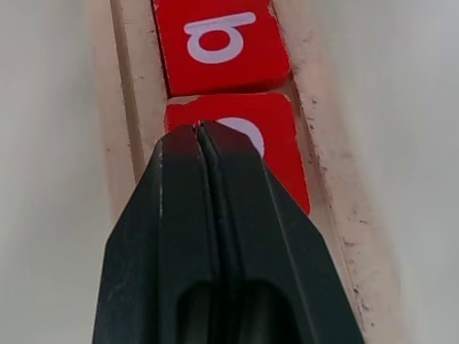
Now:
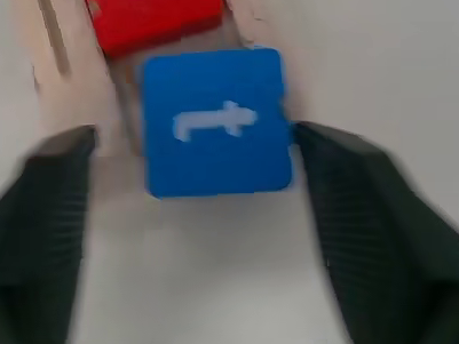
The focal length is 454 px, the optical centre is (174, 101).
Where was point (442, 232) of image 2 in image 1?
on the gripper
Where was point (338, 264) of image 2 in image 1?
on the gripper
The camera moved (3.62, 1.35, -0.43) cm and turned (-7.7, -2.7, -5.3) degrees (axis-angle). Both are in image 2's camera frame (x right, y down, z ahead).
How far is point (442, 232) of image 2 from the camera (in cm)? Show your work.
Match in image 1: it moves with the camera, so can't triangulate
Estimated depth ~ 6.6 cm
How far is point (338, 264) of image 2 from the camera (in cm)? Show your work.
Match in image 1: it moves with the camera, so can't triangulate
Estimated depth ~ 8.4 cm
